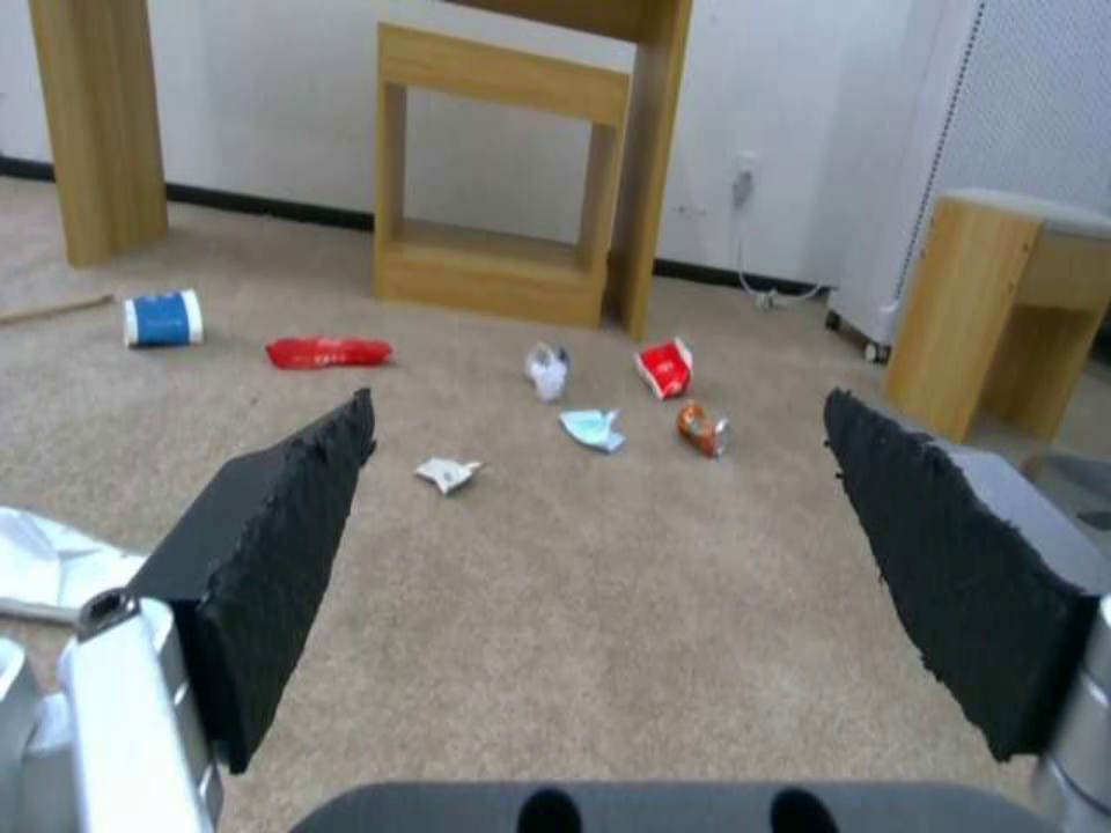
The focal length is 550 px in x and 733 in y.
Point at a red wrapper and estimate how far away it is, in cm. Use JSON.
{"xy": [291, 354], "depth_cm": 101.2}
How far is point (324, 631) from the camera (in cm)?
58.2
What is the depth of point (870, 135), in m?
1.984
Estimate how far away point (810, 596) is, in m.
0.757
